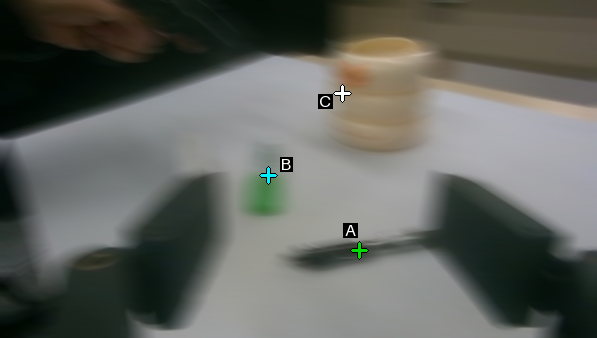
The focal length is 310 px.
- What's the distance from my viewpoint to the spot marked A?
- around 9 inches
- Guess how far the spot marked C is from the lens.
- around 13 inches
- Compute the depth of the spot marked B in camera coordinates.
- around 12 inches
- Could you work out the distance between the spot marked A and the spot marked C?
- around 7 inches
